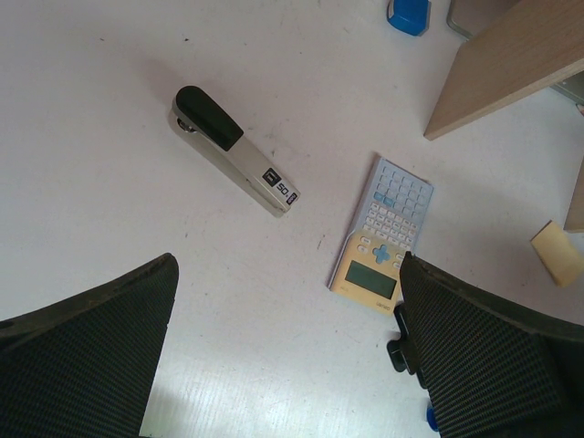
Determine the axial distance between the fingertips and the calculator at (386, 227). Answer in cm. 16.4 centimeters
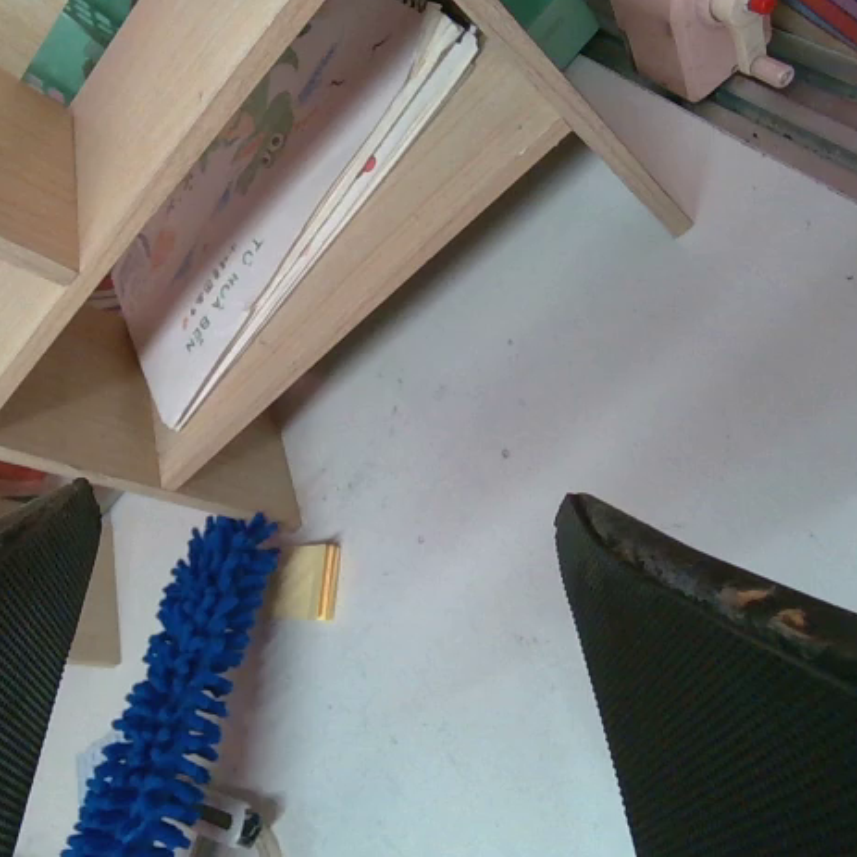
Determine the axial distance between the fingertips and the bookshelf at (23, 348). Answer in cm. 16.8 centimeters
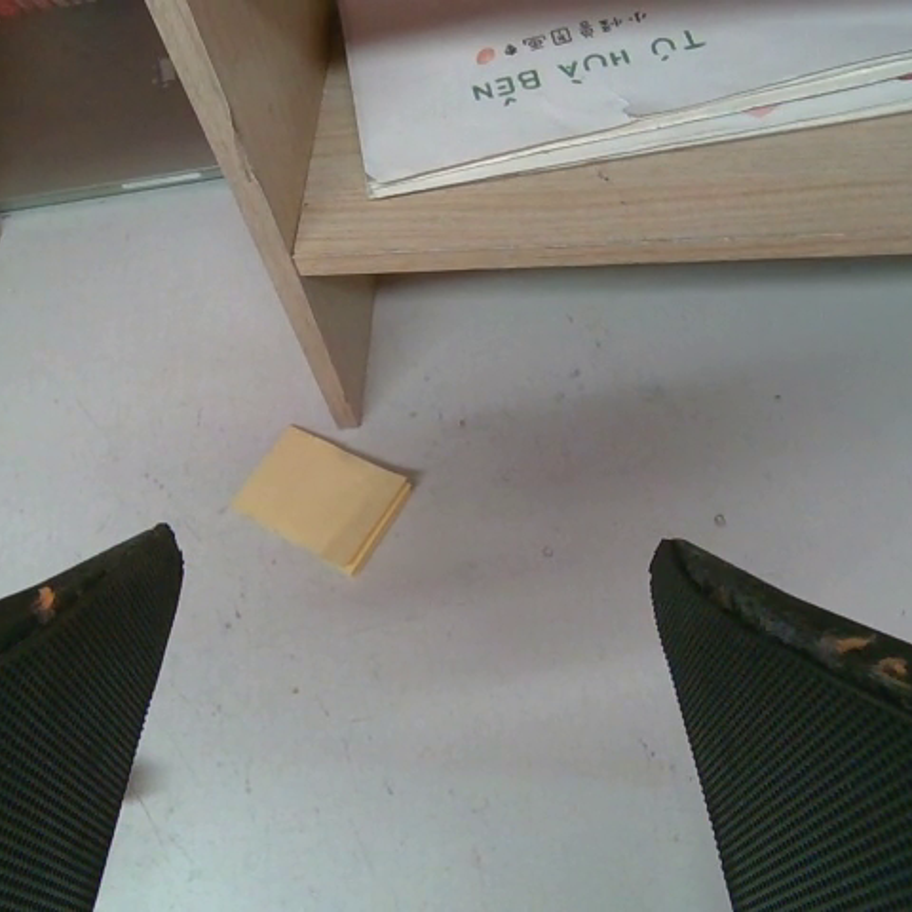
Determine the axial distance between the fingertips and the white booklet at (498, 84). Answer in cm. 20.2 centimeters
